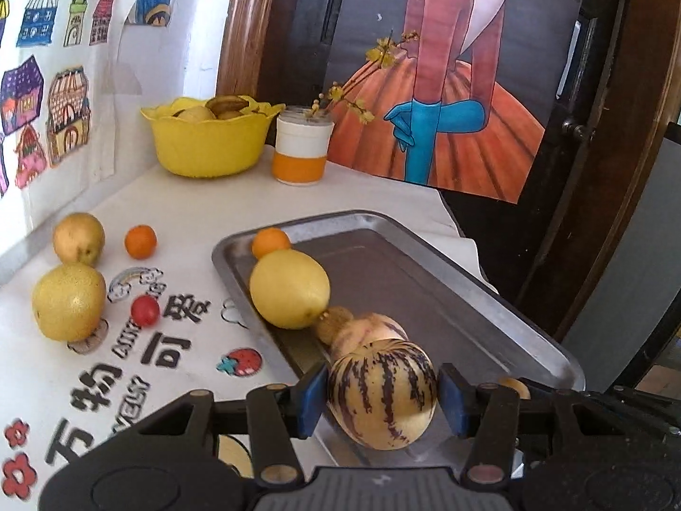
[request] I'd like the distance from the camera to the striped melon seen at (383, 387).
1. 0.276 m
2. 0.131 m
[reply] 2. 0.131 m
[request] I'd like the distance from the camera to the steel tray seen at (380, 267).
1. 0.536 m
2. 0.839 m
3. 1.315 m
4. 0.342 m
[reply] 4. 0.342 m
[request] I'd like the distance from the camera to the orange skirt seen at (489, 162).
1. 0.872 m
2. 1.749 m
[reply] 1. 0.872 m
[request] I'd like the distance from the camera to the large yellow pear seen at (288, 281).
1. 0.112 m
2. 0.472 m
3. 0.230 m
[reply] 3. 0.230 m
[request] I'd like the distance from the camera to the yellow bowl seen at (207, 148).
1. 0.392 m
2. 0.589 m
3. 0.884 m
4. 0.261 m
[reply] 1. 0.392 m
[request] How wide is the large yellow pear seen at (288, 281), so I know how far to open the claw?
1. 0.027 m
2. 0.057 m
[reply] 2. 0.057 m
